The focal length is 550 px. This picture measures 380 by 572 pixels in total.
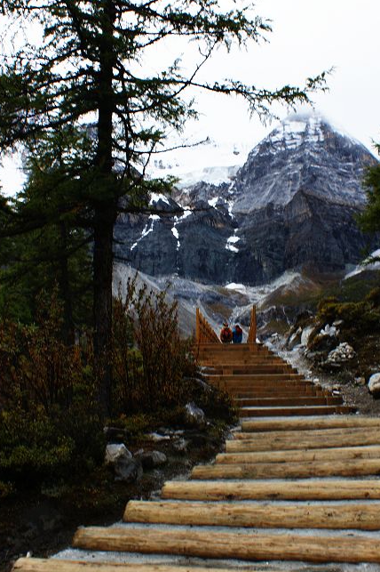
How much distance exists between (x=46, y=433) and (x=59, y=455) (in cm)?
36

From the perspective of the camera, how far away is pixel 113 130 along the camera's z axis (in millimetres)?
8833

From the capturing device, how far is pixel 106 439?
667cm

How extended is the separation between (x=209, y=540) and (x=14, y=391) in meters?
3.19

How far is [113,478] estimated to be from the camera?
241 inches

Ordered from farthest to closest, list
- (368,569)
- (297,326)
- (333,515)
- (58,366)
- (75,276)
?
(297,326) > (75,276) > (58,366) > (333,515) > (368,569)

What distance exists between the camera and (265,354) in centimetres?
1609

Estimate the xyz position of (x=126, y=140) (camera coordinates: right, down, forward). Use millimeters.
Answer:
(-988, -2287, 8642)

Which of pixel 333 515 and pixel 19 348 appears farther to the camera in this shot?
pixel 19 348

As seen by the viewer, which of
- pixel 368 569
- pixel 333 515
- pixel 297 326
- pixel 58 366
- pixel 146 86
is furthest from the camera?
pixel 297 326

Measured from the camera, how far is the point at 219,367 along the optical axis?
13291 mm

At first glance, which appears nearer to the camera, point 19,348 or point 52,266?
point 19,348

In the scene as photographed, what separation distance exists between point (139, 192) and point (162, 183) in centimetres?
38

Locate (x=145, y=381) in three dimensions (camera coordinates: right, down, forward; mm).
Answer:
(-700, 1505, 8868)

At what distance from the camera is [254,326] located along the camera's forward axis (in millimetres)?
22157

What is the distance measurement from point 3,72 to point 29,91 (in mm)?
551

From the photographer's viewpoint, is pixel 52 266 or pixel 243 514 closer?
pixel 243 514

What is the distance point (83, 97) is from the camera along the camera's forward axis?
8379 mm

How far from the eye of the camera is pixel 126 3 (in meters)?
8.58

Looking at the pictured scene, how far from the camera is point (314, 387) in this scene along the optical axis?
1159 centimetres

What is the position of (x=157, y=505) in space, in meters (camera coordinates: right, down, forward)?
(-0.30, 2.09, 5.36)

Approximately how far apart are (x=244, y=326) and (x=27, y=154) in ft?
198

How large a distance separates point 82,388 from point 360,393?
19.4ft
